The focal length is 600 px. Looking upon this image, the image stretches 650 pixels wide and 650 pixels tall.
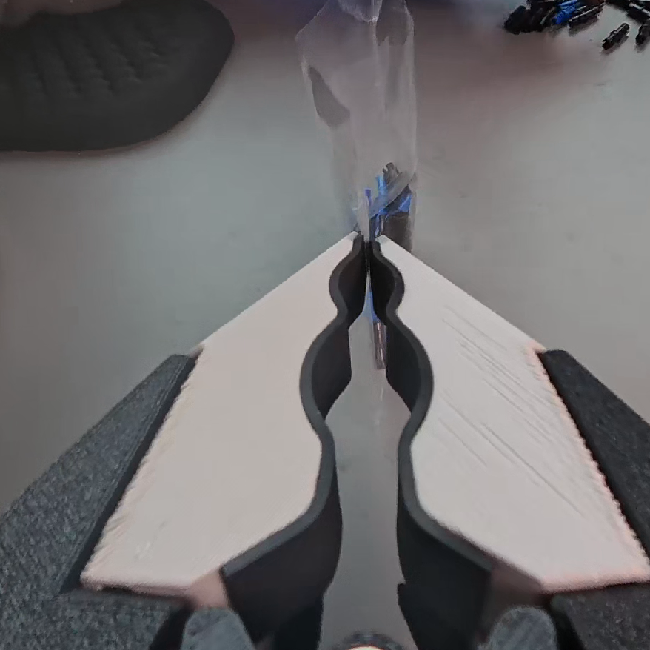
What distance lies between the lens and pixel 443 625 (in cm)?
16.0

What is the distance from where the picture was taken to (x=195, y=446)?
0.082 metres

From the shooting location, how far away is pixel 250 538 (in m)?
0.070

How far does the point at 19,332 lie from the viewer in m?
0.266

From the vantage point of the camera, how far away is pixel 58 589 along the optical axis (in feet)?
0.219

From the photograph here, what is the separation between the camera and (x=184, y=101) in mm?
323

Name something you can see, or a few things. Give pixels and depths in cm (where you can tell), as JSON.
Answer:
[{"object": "black armrest", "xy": [78, 72], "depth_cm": 34.3}, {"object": "small clear bag", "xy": [362, 81]}]

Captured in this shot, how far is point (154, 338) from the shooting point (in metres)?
0.244
